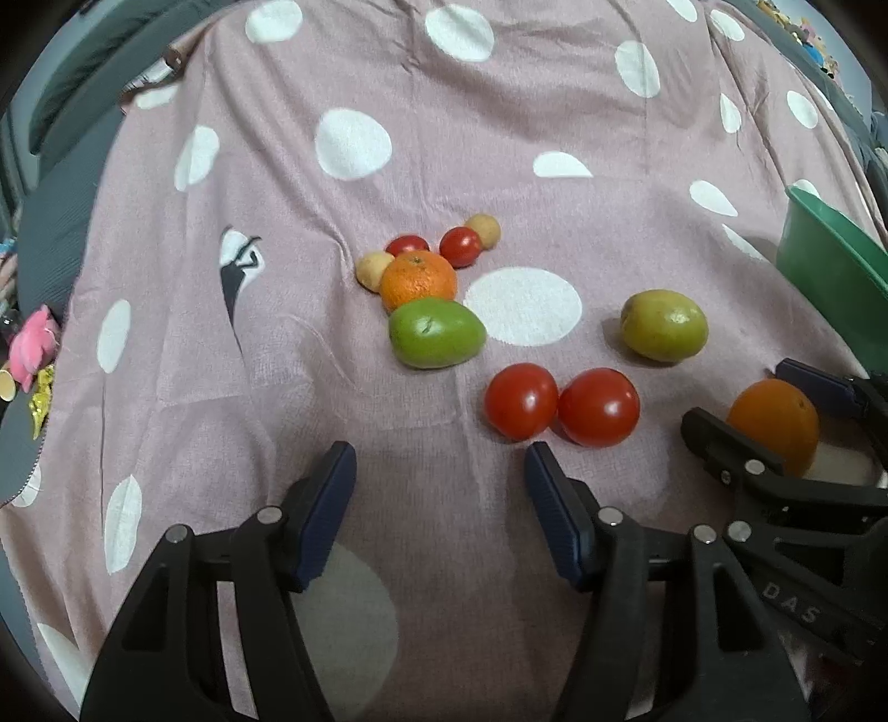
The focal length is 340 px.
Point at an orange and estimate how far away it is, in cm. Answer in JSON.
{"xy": [417, 274], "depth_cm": 16.3}
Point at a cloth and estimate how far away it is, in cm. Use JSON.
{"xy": [633, 141], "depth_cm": 26.8}
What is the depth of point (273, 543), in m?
0.06
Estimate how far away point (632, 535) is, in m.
0.06
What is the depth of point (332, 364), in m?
0.14
